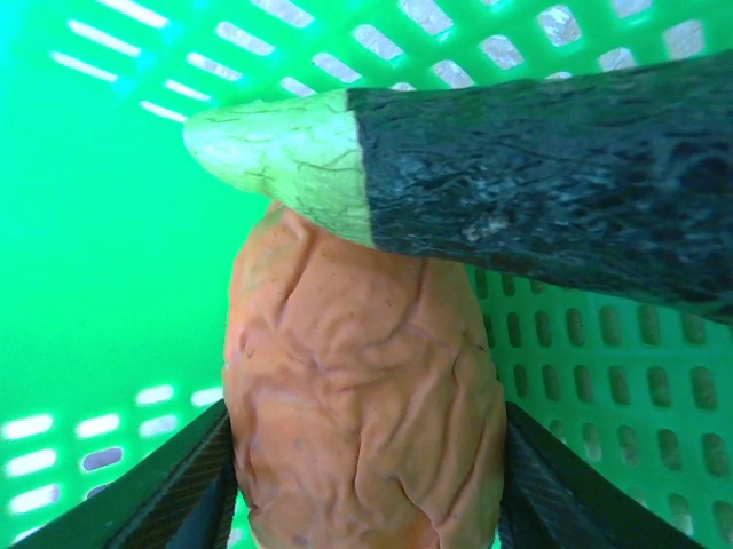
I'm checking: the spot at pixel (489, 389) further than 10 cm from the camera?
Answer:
nope
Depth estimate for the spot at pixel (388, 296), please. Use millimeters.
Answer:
The depth is 76 mm.
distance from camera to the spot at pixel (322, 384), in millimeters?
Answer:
Roughly 74 mm.
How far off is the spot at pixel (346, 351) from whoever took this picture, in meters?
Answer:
0.074 m from the camera.
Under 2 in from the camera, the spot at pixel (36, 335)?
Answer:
nope
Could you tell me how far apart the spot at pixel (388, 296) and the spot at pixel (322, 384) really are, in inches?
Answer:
Close to 0.7 in.
